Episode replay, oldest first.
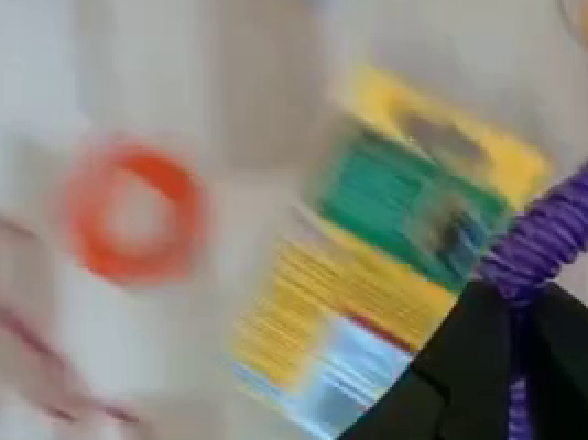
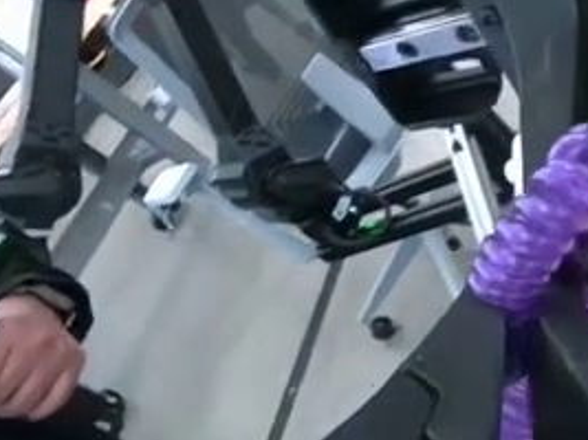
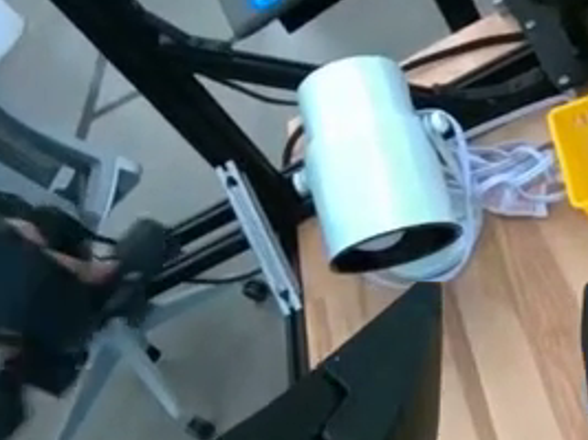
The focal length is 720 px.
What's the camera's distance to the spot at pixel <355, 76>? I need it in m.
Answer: 0.560 m.
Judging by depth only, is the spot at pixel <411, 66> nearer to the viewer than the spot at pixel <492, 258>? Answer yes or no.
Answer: No.
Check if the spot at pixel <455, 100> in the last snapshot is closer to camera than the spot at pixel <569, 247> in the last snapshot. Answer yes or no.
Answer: No.
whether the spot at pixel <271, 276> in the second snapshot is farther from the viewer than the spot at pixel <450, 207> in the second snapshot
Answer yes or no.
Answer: Yes.
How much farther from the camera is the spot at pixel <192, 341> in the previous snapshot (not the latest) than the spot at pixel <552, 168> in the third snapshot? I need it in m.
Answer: 2.440 m.
